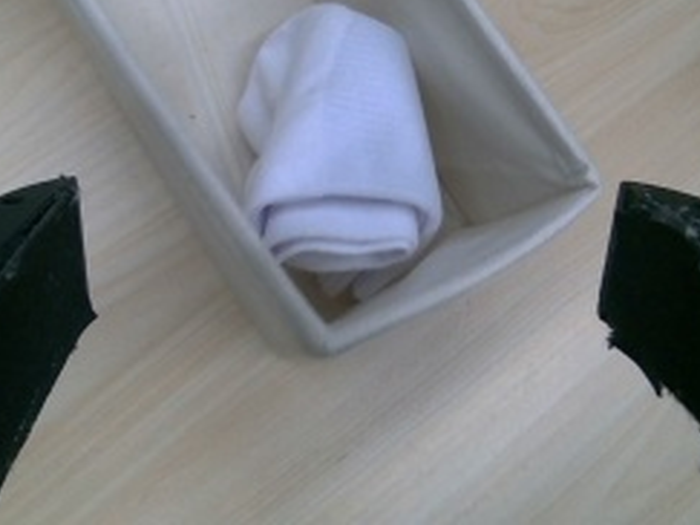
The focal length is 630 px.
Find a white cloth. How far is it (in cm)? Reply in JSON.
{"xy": [341, 186], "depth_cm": 20.4}
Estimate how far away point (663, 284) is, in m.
0.080
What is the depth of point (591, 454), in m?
0.264
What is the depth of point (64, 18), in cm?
29.2
